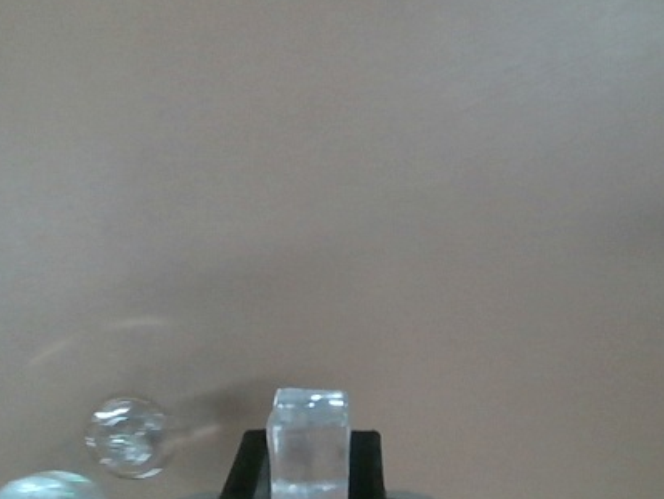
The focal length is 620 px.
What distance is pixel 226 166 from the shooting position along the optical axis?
474 mm

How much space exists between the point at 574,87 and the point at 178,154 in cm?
29.9

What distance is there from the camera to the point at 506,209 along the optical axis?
46.4cm

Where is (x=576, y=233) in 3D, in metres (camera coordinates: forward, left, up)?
(0.463, -0.185, 0.012)

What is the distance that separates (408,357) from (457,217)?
11.6 centimetres

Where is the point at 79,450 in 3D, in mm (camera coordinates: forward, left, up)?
(518, 207, -165)

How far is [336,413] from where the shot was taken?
16.1cm

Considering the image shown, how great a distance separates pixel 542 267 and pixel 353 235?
147 mm

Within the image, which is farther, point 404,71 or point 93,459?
point 93,459

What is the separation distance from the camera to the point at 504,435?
1.618 ft

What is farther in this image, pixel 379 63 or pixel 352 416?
pixel 352 416

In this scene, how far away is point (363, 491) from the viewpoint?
127 millimetres

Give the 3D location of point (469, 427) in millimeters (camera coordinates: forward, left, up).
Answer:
(494, -110, -142)

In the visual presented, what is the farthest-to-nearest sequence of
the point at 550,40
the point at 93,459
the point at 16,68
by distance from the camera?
the point at 93,459, the point at 16,68, the point at 550,40

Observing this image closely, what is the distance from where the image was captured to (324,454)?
150 mm

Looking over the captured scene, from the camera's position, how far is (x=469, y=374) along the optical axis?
1.598 ft

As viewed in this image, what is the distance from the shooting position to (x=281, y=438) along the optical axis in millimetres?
153

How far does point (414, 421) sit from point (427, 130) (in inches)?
9.00

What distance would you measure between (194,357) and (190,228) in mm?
103

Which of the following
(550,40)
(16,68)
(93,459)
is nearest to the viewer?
(550,40)

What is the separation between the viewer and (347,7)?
0.449 m

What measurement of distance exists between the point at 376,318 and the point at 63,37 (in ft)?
1.043

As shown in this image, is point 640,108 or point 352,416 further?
point 352,416
